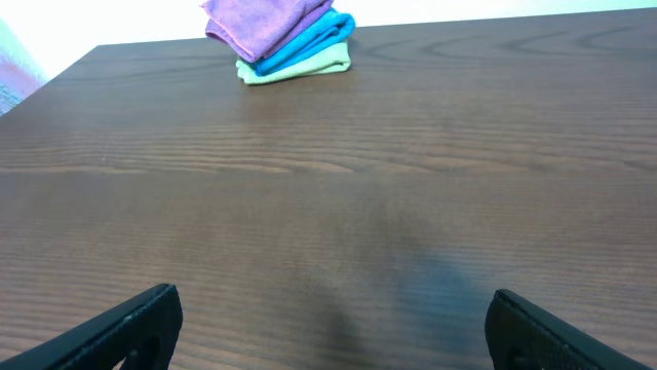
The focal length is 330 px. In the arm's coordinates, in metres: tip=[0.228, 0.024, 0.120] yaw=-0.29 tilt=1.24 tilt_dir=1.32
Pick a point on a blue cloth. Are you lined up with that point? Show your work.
Blue cloth: at (334, 26)
Spot straight below the gripper: below the image
Gap right in the image ≈ -0.004 m
Gap up in the image ≈ 0.418 m
Image right, in the arm's axes = (cos(yaw), sin(yaw)) = (cos(-0.29), sin(-0.29)) = (0.958, -0.286)
Image up, in the arm's axes = (-sin(yaw), cos(yaw)) = (0.286, 0.958)
Move = gap right × image right + gap up × image up = -0.004 × (0.958, -0.286) + 0.418 × (0.286, 0.958) = (0.116, 0.402) m
Target = tip + move = (0.228, 0.024) + (0.116, 0.402) = (0.344, 0.426) m
Distance to move = √(0.116² + 0.402²) = 0.418 m
Lined up (within 0.02 m)? 0.418 ≥ 0.02, so no
